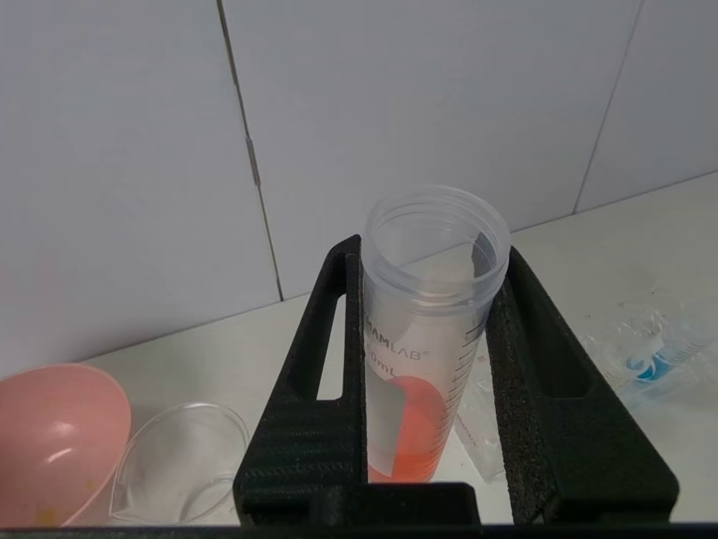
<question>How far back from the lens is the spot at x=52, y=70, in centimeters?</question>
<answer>About 32.9 cm from the camera.</answer>
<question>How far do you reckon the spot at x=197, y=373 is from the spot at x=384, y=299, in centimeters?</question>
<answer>~42.1 cm</answer>
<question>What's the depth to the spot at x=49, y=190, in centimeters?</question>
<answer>Approximately 37.8 cm.</answer>
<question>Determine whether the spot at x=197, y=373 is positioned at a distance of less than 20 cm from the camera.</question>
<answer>No.</answer>
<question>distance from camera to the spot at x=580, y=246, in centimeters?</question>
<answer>Looks like 58.4 cm.</answer>
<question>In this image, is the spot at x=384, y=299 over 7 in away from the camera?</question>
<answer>No.</answer>
